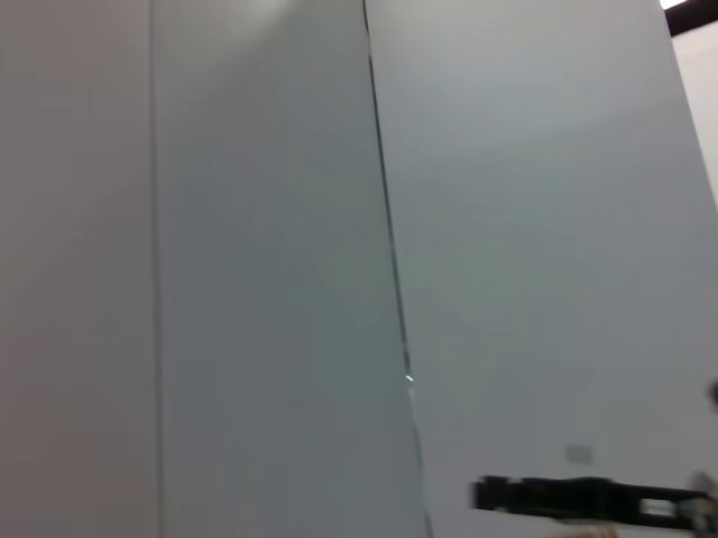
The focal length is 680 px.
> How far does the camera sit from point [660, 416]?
Its depth is about 82.0 centimeters.
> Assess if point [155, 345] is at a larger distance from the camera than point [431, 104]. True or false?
False.
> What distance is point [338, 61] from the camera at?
Depth: 95.4 centimeters.
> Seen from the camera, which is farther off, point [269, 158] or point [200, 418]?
Point [269, 158] is deeper.
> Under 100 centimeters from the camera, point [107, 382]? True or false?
True.
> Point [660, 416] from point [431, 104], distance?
About 52.4 centimeters, straight-line.
